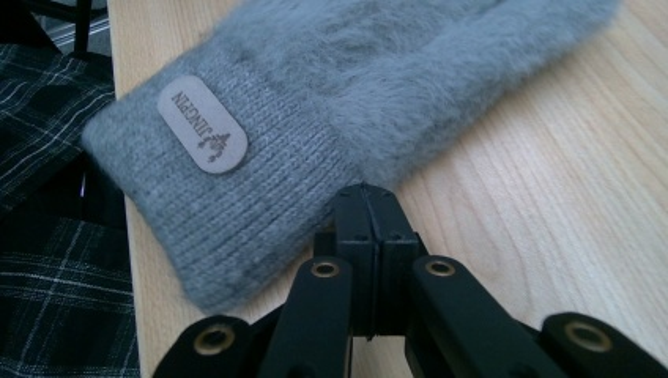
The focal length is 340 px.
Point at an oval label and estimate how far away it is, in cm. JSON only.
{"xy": [205, 128], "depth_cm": 12.7}
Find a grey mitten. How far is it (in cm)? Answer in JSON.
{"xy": [352, 82], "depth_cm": 13.1}
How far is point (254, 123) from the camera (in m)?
0.127
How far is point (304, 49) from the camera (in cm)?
13.4
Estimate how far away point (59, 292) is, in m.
0.180
